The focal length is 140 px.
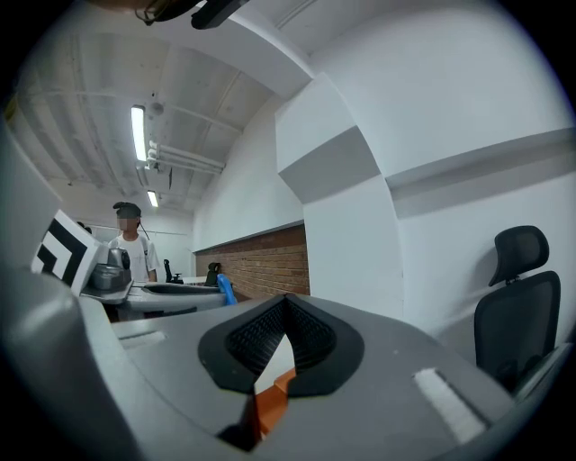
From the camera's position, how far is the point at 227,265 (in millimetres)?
2023

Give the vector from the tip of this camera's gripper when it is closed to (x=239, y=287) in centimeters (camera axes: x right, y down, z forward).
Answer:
(-64.7, 69.3, 154.7)

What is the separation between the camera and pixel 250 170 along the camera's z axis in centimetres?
139.6

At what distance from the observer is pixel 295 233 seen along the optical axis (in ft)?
3.36

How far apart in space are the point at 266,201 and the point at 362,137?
83.1 centimetres

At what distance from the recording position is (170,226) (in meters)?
4.10

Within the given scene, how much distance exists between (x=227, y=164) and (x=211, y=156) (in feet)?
2.17

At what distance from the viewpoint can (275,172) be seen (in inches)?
40.95

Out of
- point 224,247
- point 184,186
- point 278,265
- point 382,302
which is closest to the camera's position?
point 382,302

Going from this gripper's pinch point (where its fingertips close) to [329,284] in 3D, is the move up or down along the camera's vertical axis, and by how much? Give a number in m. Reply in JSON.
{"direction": "down", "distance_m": 0.185}

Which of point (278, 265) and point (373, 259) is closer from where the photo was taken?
point (373, 259)

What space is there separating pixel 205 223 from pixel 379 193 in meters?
3.27

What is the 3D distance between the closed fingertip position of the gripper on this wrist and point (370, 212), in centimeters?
49.6

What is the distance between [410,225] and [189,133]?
3.31 m

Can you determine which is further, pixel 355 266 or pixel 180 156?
pixel 180 156

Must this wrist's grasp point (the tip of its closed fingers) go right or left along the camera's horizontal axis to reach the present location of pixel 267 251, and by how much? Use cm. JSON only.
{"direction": "left", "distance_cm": 20.1}

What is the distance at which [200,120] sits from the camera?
1.69 m

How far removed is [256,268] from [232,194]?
1.01 meters

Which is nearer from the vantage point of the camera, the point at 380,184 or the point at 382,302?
the point at 382,302

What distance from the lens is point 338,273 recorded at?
547 mm

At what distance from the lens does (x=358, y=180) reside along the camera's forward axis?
503 millimetres

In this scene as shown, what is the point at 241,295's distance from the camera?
158.5 centimetres

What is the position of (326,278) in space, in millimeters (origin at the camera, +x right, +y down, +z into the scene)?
(165, 218, 591)

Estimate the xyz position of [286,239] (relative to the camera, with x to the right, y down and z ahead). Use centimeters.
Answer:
(-2.6, 7.5, 109.4)

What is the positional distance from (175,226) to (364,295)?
591.7cm

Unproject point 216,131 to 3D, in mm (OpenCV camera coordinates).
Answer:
(-1249, -1683, 1864)

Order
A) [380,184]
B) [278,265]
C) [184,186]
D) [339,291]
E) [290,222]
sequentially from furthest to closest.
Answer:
[184,186], [278,265], [290,222], [339,291], [380,184]
